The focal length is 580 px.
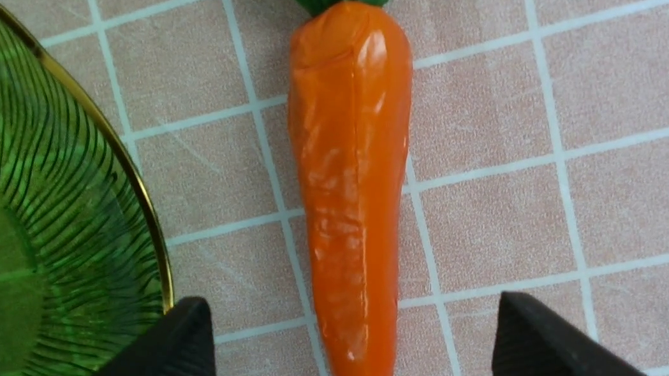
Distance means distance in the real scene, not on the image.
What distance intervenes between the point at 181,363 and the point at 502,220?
0.133 metres

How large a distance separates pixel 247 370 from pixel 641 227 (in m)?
0.149

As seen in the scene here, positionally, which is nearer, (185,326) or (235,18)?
(185,326)

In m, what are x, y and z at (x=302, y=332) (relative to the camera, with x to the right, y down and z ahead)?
(-0.012, 0.054, 0.216)

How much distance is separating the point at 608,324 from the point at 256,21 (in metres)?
0.161

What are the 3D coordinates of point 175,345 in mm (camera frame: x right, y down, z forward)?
(-26, 26, 96)

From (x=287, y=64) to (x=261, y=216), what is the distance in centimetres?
5.5

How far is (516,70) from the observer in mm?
190

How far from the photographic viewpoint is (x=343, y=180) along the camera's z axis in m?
0.168

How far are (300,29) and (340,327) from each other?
3.58 inches

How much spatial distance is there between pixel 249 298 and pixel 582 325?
11.9cm

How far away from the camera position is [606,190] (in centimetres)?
19.4

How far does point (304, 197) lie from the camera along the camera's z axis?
0.176m

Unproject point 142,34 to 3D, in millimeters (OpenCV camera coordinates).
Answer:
(-67, -54, 203)

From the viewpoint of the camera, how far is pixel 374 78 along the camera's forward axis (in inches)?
6.36

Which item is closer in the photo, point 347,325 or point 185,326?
point 185,326

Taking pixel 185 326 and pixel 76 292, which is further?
pixel 76 292

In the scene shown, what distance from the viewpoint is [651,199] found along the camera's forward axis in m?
0.193

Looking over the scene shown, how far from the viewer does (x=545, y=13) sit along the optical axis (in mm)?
186

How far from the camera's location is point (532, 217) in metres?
0.199

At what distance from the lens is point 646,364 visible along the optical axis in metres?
0.203
